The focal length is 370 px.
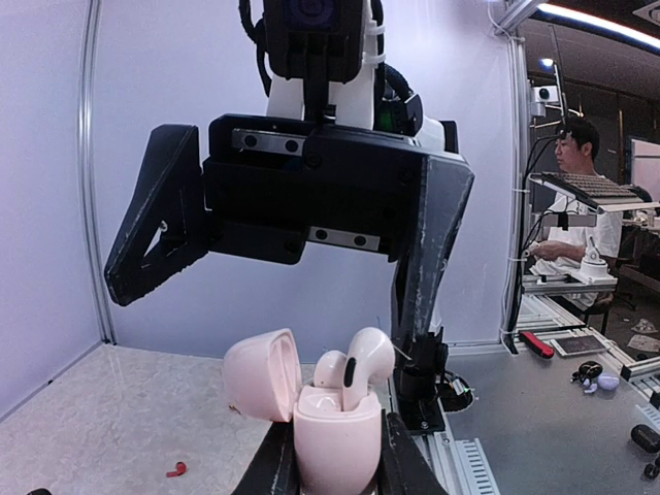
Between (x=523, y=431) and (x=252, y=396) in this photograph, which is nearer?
(x=252, y=396)

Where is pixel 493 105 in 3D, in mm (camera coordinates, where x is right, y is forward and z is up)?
(346, 684, 304)

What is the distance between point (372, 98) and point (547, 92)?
0.70m

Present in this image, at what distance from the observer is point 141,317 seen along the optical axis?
0.85m

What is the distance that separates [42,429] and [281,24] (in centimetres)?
70.9

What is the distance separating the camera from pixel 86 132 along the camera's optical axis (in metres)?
0.74

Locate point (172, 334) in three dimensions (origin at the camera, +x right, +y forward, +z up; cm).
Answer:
(-40.2, 85.0, -21.9)

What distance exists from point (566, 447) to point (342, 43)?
60.5 centimetres

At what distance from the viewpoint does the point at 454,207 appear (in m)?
0.12

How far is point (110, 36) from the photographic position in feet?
2.28

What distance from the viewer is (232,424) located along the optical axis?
1.771ft

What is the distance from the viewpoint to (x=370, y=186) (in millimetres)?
151

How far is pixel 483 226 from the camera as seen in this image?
0.74 m

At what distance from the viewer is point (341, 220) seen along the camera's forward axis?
0.553ft

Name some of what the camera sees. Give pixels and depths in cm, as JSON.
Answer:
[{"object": "lid", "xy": [260, 373], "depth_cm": 7.4}, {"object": "pink charging case", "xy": [335, 438], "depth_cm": 6.7}]

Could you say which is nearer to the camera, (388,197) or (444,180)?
(444,180)

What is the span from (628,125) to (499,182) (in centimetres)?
459.4

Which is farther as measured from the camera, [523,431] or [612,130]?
[612,130]
